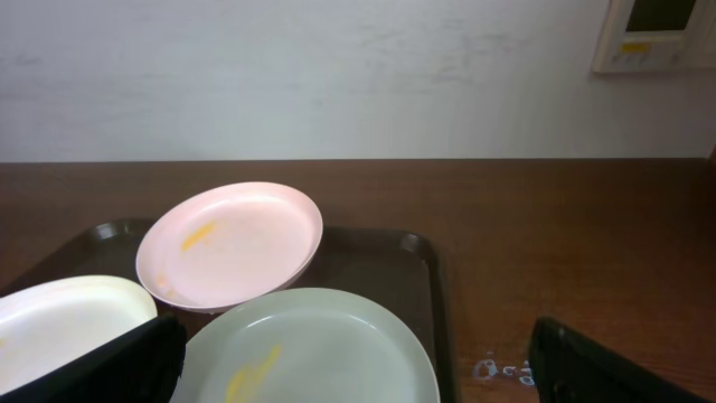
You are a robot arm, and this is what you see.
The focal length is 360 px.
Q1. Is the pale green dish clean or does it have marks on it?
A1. It has a yellow smear on it.

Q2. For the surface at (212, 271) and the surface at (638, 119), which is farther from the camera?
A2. The surface at (638, 119), by depth.

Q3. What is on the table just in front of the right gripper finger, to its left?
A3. A few small clear droplets or wet-looking spots are on the table next to the finger.

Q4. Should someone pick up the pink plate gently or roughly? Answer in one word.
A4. Gently

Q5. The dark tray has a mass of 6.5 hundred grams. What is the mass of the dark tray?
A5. 6.5 hundred grams

